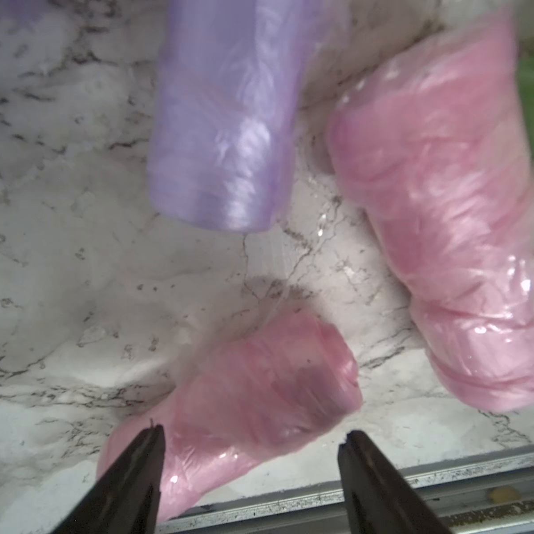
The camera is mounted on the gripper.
Tell me: which way should the gripper move sideways to avoid the pink roll @ (427, 136), left or right?
left
With respect to the purple roll @ (240, 47), what is the relative position of the pink roll @ (427, 136) along the camera's left/right, up/down and forward/back axes? Measure in centimetres. Roughly is fine. Count right and down and forward as positive.
(4, 1, 1)
